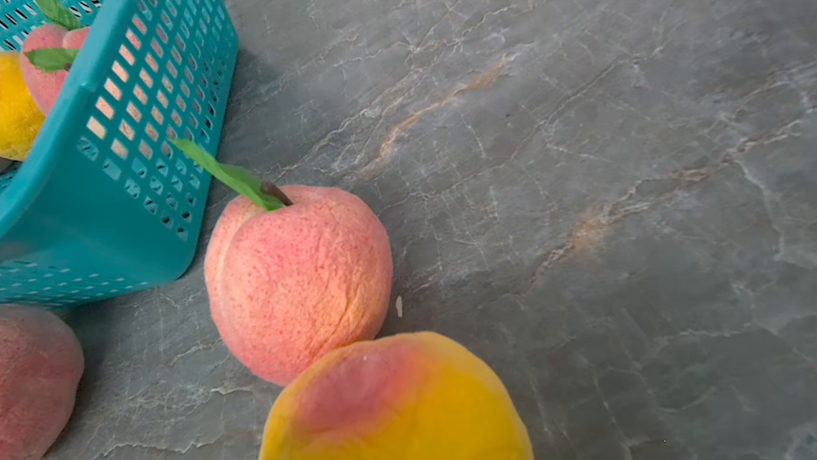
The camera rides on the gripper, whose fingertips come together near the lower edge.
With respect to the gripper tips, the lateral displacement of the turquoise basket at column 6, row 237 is 0.142 metres to the left.
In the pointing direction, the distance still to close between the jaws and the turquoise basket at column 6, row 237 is 0.066 metres.
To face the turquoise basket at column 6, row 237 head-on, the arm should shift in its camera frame up.
